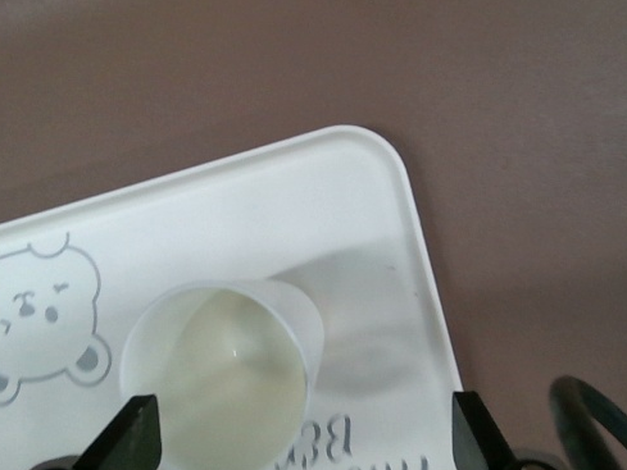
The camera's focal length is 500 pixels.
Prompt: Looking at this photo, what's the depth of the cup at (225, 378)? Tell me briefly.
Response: In camera coordinates, the cup at (225, 378) has a depth of 26.2 cm.

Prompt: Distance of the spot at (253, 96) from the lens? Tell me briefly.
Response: In this image, the depth of the spot at (253, 96) is roughly 27.0 cm.

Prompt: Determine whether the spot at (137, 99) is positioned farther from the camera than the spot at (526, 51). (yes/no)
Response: Yes.

